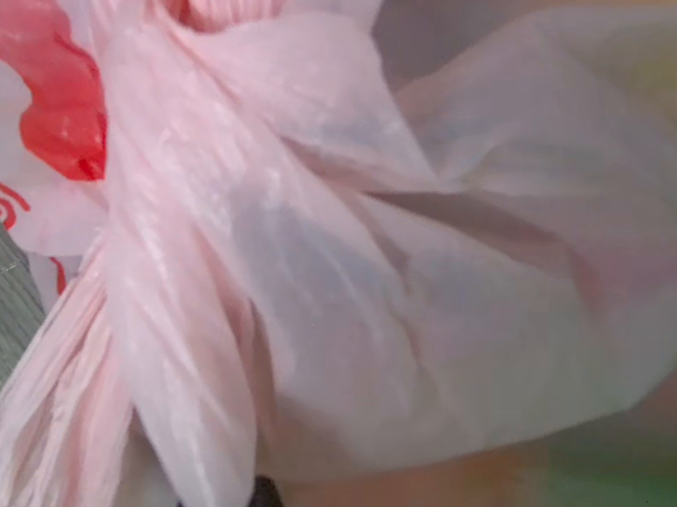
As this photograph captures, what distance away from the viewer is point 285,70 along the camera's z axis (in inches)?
3.10

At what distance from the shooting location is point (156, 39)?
7.6 cm

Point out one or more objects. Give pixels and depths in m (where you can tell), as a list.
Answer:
- tight knot (158, 5): 0.079 m
- bag (520, 204)

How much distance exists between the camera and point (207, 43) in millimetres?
77

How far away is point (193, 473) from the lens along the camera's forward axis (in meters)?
0.082

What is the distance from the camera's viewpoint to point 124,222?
0.079 metres

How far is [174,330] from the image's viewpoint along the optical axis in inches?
3.11

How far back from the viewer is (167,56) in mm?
76

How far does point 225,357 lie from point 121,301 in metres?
0.016

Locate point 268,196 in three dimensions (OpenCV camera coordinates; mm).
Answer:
(-10, -7, 79)

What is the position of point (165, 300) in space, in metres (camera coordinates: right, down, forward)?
(-0.024, 0.006, 0.078)

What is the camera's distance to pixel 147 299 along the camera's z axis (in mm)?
79

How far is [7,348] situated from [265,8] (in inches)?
7.11
